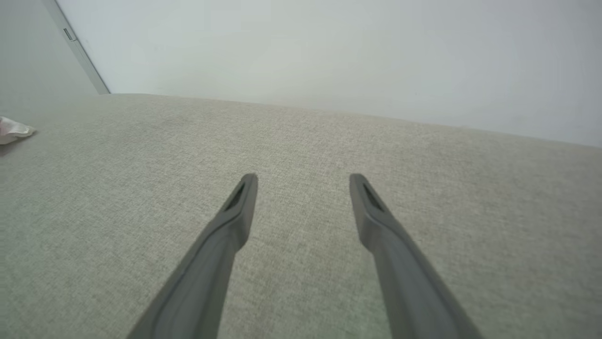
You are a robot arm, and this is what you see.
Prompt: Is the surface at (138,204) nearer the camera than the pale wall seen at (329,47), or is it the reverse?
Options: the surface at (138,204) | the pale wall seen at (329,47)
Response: the surface at (138,204)

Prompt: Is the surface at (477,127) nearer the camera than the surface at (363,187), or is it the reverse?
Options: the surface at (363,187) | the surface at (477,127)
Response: the surface at (363,187)

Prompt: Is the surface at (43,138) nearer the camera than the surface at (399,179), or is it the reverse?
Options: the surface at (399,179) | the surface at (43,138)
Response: the surface at (399,179)

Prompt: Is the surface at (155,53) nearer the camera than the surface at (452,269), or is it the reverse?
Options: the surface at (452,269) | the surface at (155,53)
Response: the surface at (452,269)

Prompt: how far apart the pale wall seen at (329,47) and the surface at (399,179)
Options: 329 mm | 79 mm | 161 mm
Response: 329 mm

